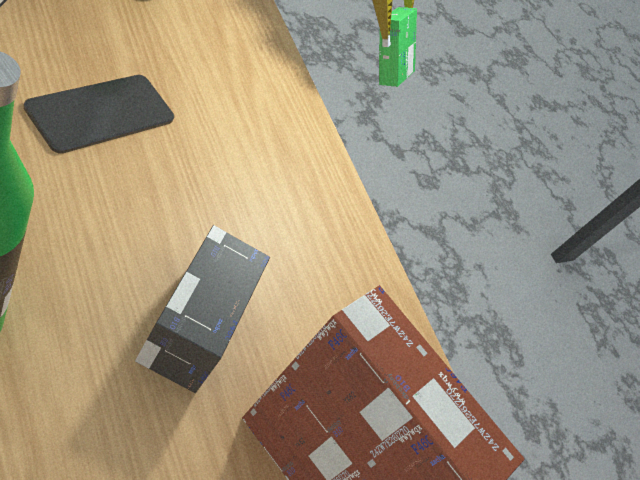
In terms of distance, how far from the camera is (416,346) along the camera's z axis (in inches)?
23.15

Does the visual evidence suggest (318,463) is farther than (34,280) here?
No

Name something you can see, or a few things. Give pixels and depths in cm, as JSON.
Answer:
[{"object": "box", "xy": [398, 48], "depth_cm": 100.5}]

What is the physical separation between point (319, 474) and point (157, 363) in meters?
0.18

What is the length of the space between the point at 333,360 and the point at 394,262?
0.34 meters

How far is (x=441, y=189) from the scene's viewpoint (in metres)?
2.15

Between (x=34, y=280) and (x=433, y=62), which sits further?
(x=433, y=62)

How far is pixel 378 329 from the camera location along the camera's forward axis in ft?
1.91

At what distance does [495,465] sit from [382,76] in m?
0.61

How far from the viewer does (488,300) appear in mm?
1977

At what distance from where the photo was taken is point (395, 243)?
195.0 cm

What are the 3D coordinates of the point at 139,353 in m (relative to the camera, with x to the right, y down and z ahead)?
(-0.164, 0.103, 0.692)

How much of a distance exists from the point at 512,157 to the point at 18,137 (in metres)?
1.85

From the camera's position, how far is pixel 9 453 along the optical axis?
61.4cm

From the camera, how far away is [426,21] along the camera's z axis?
2632mm

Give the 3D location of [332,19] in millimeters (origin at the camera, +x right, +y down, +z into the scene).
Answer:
(39, -695, 2397)

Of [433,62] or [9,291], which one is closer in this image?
[9,291]

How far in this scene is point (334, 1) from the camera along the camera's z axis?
245.9cm
